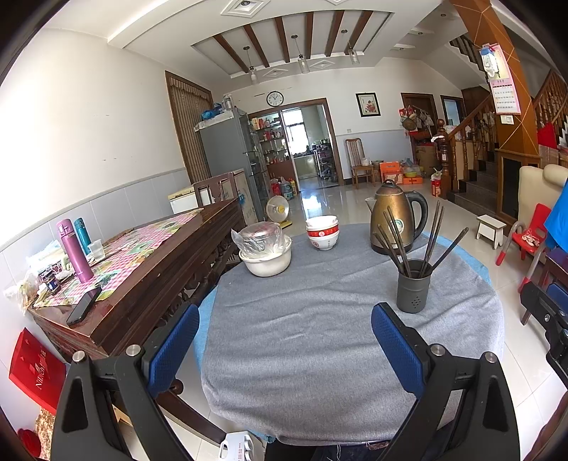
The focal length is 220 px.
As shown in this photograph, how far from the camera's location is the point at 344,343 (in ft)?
1.315

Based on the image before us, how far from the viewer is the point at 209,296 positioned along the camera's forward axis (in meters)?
0.677

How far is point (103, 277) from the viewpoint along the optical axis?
48.6 cm

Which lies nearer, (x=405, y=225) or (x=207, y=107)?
(x=405, y=225)

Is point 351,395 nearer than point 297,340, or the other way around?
point 351,395

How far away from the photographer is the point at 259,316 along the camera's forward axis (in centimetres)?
54.0

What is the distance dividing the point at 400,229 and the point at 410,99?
504.3 centimetres

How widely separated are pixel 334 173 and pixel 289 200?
1.389 m

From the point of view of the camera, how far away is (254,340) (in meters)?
0.466

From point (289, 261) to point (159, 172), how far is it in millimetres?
1875

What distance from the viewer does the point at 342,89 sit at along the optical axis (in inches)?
145.14

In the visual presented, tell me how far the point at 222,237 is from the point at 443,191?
10.679 feet

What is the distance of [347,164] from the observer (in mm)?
4394

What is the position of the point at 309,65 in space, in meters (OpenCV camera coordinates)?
(0.516, -3.503, 3.198)

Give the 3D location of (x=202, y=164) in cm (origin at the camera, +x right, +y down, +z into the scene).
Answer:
(-114.9, -113.5, 281.4)

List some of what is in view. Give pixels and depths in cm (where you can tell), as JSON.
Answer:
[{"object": "chopsticks", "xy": [431, 236], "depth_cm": 38.9}, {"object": "bowls", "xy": [322, 232], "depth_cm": 73.6}, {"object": "kettle", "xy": [400, 205], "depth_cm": 59.5}, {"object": "tablecloth", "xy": [320, 319], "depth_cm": 48.3}, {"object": "sideboard cloth", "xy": [142, 238]}]

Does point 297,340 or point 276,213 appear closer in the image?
point 297,340

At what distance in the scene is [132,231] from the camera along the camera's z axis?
1072 mm
